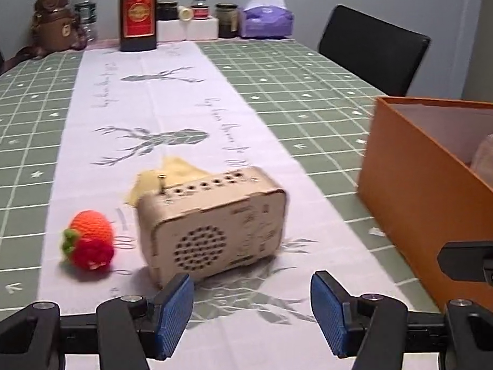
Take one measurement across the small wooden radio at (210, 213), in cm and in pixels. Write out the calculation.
Actual size ~ 7.9 cm
Endpoints: (199, 177), (229, 270)
Size in the image = sqrt((229 - 199)**2 + (270 - 177)**2) = 98 px
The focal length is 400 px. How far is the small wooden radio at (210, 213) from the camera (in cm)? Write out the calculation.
Distance from the camera = focal length * actual size / size in the image = 400 * 7.9 / 98 = 32.2 cm
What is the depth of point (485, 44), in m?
2.33
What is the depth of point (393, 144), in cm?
36.7
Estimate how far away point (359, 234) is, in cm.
38.8
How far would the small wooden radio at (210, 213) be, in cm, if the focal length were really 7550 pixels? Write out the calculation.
Distance from the camera = focal length * actual size / size in the image = 7550 * 7.9 / 98 = 608.6 cm
